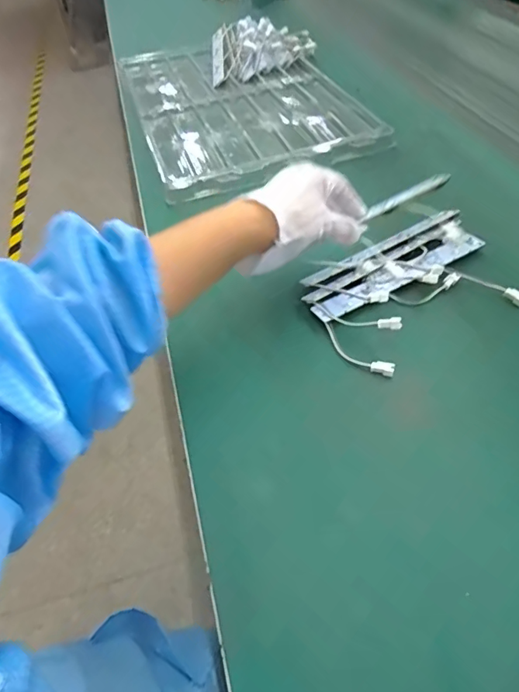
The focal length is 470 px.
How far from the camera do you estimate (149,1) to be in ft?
4.353

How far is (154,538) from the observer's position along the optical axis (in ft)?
3.465

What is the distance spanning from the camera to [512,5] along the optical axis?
987 millimetres

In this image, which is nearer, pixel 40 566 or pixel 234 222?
pixel 234 222

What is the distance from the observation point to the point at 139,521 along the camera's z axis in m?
1.076

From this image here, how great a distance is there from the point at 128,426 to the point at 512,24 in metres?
1.199

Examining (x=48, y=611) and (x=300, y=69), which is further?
(x=48, y=611)

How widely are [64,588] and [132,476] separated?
265mm

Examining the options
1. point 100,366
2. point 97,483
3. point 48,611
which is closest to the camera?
point 100,366

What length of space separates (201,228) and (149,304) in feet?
0.255

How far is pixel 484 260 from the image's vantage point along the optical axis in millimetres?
470

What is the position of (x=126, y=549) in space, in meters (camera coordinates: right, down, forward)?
(-0.298, 0.457, 1.048)

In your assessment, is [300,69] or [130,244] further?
[300,69]

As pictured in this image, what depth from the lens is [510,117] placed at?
665 millimetres

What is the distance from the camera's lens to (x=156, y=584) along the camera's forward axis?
1.005 metres

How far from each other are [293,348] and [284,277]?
0.082 meters

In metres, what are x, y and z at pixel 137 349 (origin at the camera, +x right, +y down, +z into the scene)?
(-0.083, 0.003, 0.317)

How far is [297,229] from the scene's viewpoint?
14.60 inches

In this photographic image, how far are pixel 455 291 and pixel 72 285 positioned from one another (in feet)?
1.104

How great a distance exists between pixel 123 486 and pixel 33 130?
6.894 ft

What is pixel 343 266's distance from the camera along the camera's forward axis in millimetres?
459

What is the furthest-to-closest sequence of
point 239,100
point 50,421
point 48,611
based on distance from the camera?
1. point 48,611
2. point 239,100
3. point 50,421

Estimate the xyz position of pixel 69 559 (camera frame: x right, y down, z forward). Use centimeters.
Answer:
(-42.0, 47.1, 103.1)
